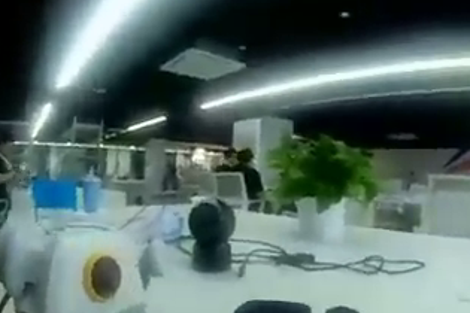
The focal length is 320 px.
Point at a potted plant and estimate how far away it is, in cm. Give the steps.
Pixel: (324, 173)
Endpoints: (275, 191), (376, 186)
Size in the image = sqrt((376 - 275)^2 + (191 - 186)^2) = 101 px
Actual size: about 29.5 cm
Distance = focal length * actual size / size in the image = 320 * 29.5 / 101 = 93.5 cm
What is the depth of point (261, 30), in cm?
322.9
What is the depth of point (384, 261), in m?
0.692
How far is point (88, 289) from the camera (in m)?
0.133
